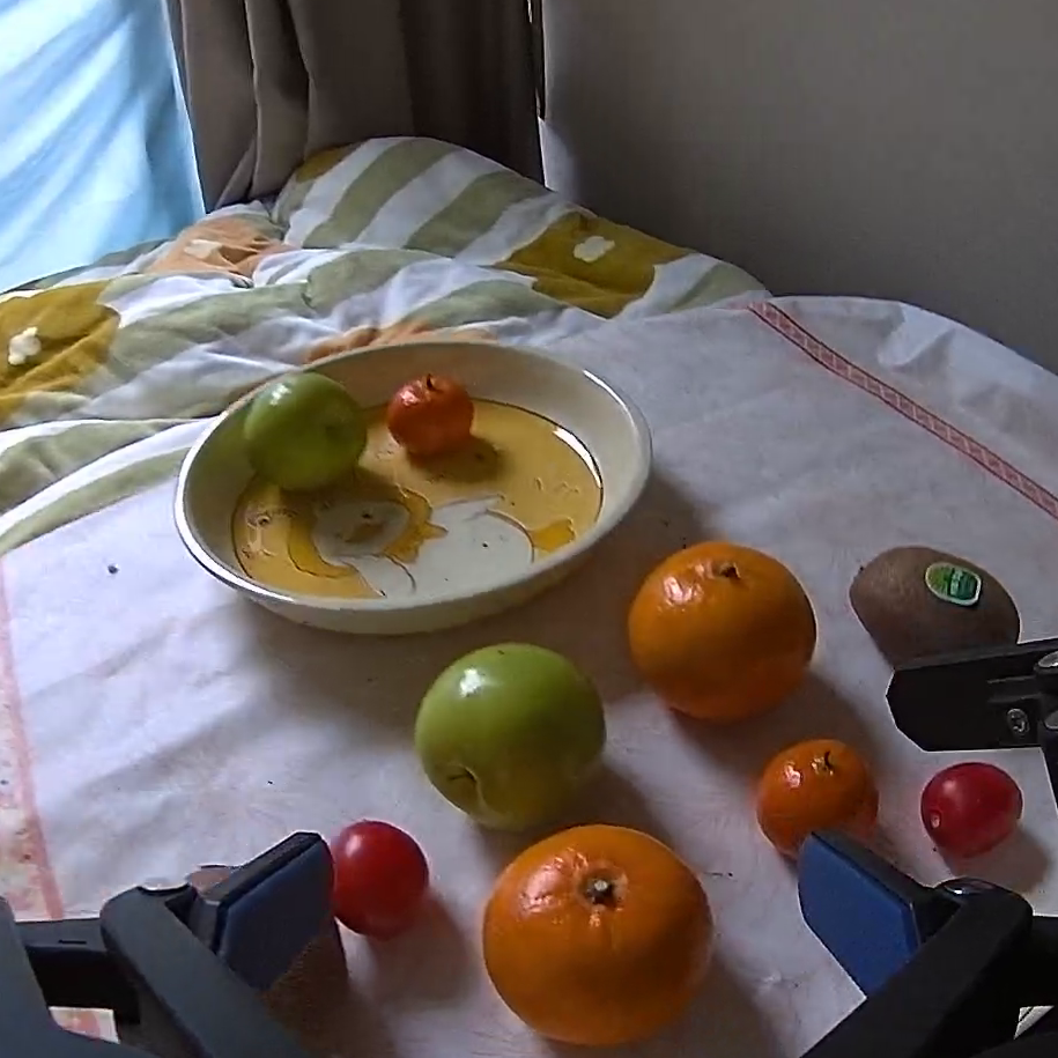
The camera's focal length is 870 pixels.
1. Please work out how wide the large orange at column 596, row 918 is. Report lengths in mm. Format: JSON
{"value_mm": 57}
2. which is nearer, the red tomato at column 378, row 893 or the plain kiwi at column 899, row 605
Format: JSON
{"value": "red tomato"}
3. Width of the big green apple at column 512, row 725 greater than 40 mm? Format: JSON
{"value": true}
